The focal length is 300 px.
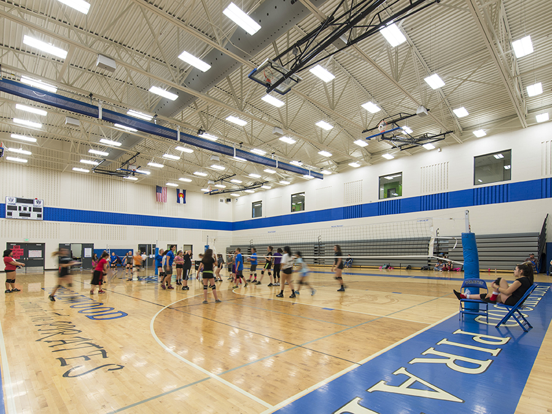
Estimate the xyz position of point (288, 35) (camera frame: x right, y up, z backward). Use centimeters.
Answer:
(40, 557, -979)

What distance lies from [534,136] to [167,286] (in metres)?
19.5

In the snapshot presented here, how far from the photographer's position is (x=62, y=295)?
10100 mm

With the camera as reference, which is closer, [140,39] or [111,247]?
[140,39]

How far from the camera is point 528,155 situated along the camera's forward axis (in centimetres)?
1611

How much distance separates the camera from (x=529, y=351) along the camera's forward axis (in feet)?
14.3

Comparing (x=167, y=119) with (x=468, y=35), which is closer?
(x=468, y=35)

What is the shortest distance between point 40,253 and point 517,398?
27902 millimetres

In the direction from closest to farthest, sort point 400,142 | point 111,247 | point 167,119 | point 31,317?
point 31,317
point 167,119
point 400,142
point 111,247

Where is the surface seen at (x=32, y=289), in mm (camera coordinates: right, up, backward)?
(-9384, -3186, -11528)

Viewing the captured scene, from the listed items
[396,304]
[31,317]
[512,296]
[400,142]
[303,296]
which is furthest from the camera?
[400,142]

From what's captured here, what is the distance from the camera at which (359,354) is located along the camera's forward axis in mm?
4350

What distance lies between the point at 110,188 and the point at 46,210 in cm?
491

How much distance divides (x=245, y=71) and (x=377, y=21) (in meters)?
5.44

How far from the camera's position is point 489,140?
688 inches

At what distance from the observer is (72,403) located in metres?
3.05

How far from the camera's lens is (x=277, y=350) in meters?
4.58

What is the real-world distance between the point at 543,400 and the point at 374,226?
65.3ft

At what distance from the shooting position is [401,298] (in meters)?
9.01

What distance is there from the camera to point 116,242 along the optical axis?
25.9 metres

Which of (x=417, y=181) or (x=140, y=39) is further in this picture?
(x=417, y=181)

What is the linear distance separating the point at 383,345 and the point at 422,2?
280 inches

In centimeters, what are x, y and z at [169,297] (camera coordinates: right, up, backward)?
(-344, -291, -967)
